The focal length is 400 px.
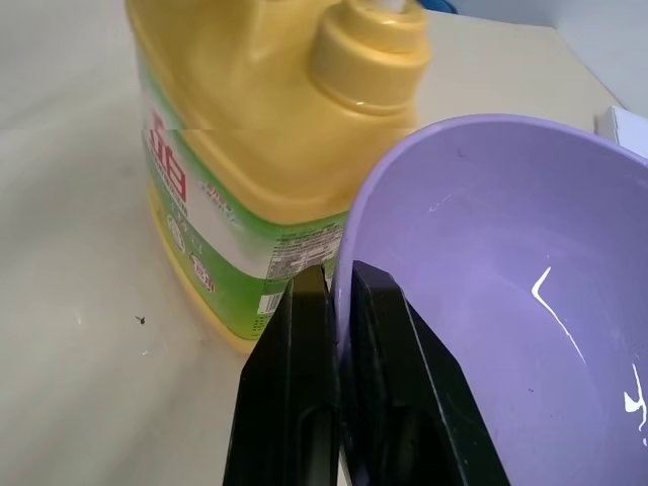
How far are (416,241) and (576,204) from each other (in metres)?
0.06

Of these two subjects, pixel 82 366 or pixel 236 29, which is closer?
pixel 236 29

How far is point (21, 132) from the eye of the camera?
26.1cm

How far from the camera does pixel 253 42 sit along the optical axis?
10.5 cm

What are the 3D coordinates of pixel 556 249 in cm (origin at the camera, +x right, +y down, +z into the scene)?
(8.5, 0.3, 14.2)

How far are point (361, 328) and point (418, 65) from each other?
72 millimetres

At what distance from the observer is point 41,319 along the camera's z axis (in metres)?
0.20

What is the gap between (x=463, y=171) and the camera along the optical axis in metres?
0.12

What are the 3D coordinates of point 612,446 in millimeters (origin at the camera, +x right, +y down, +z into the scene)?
(95, 66, 128)

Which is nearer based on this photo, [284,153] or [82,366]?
[284,153]

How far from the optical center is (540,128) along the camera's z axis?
0.12m

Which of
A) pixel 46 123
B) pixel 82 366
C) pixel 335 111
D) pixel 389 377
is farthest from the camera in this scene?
pixel 46 123

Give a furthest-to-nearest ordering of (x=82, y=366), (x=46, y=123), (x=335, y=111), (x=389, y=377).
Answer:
(x=46, y=123)
(x=82, y=366)
(x=335, y=111)
(x=389, y=377)

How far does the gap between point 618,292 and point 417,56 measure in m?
0.11

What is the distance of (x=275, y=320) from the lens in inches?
2.80

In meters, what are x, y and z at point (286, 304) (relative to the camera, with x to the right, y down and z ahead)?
(-0.006, 0.011, 0.073)

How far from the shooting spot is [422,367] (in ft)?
0.21

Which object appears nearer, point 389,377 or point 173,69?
point 389,377

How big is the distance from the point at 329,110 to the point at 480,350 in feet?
0.30

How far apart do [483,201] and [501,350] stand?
0.167 feet

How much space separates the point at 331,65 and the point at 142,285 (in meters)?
0.17

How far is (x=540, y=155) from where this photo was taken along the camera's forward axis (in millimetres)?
126

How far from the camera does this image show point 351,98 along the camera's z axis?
0.10 m
